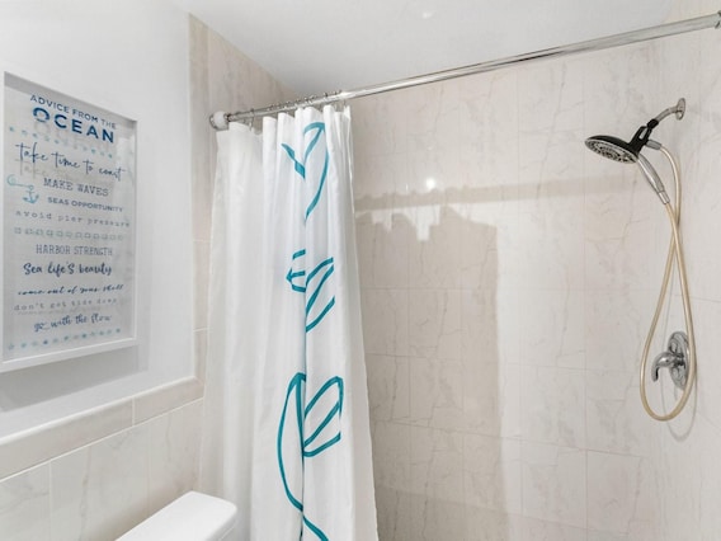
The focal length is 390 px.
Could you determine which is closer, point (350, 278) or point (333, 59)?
point (350, 278)

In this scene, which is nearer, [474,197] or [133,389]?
[133,389]

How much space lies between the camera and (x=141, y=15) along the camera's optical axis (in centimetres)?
116

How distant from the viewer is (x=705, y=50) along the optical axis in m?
1.04

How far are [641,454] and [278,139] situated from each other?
5.60 ft

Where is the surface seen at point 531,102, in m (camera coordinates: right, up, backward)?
(0.69, 0.68, -1.56)

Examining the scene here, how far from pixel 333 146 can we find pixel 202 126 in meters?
0.50

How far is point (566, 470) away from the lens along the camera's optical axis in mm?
1507

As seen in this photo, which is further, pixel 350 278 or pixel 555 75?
pixel 555 75

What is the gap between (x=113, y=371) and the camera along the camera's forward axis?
106 centimetres

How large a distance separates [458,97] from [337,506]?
62.8 inches

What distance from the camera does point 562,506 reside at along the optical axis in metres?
1.51

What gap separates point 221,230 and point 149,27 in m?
0.63

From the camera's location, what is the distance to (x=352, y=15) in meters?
1.30

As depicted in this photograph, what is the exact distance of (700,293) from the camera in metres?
1.05

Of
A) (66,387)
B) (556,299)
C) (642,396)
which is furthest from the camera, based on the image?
(556,299)

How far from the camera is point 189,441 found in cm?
128

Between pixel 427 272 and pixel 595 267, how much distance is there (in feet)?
2.17

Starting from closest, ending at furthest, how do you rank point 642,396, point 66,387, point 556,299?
1. point 66,387
2. point 642,396
3. point 556,299

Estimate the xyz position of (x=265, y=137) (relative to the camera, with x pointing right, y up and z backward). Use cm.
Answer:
(-30, 42, -126)

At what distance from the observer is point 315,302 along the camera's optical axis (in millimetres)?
1154

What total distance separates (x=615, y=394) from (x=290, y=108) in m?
1.55

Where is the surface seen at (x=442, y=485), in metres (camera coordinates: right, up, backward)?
(0.36, -0.94, -1.70)
